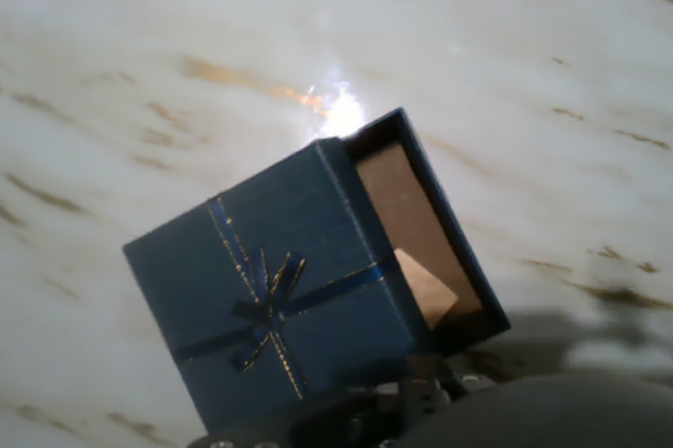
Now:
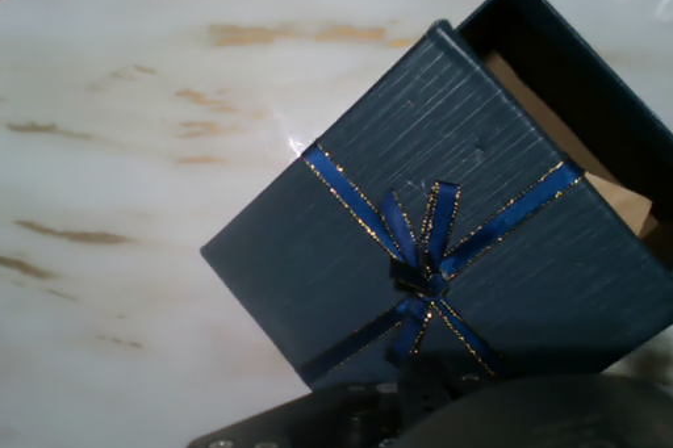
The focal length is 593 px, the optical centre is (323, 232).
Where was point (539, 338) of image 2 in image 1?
[333, 377]
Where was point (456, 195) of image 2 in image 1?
[300, 264]
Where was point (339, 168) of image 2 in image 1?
[229, 220]
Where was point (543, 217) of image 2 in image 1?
[354, 297]
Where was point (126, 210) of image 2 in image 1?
[88, 187]
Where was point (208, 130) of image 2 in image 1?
[165, 141]
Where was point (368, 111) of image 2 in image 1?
[257, 186]
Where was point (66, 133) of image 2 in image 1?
[55, 113]
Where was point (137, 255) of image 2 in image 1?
[88, 224]
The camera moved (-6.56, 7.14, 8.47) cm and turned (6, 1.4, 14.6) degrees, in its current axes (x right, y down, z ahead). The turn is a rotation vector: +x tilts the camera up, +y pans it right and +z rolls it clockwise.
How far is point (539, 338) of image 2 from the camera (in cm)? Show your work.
Same point in image 1: (333, 377)
Lens distortion: small
Corrected for the turn = (333, 377) rotated by (-6, -1.4, -14.6) degrees = (364, 438)
Disparity in x = 364 − 539 = -175 px
Pixels from centre = 364 − 323 = 41 px
Depth = (focal length × move right − pixels from centre × move ahead) ÷ disparity = (593 × (-6.56) − 41 × 8.47) ÷ (-175) = (-3890.08 − 347.27) ÷ (-175) = -4237.35 ÷ (-175) = 24.2 cm
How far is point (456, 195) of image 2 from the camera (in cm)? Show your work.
Same point in image 1: (300, 264)
Lens distortion: small
Corrected for the turn = (300, 264) rotated by (-6, -1.4, -14.6) degrees = (302, 333)
Disparity in x = 302 − 456 = -154 px
Pixels from centre = 302 − 323 = -21 px
Depth = (focal length × move right − pixels from centre × move ahead) ÷ disparity = (593 × (-6.56) − (-21) × 8.47) ÷ (-154) = (-3890.08 − (-177.87)) ÷ (-154) = -3712.21 ÷ (-154) = 24.1 cm
